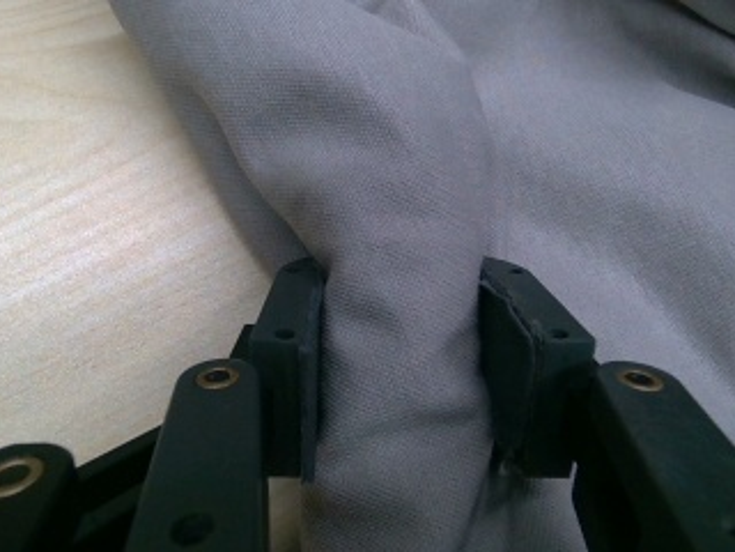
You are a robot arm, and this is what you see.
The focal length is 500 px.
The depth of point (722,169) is 13.1 centimeters.
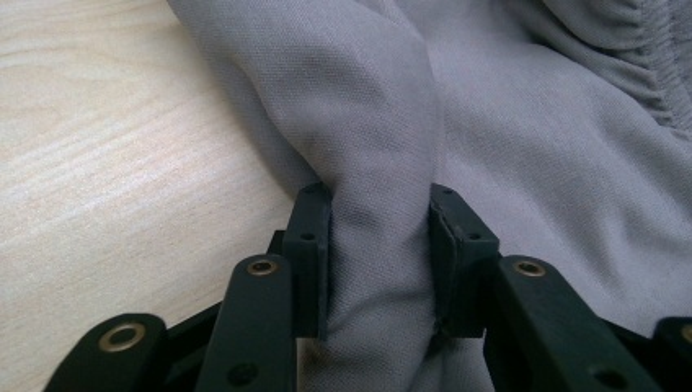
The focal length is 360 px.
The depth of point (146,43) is 12.6 centimeters.
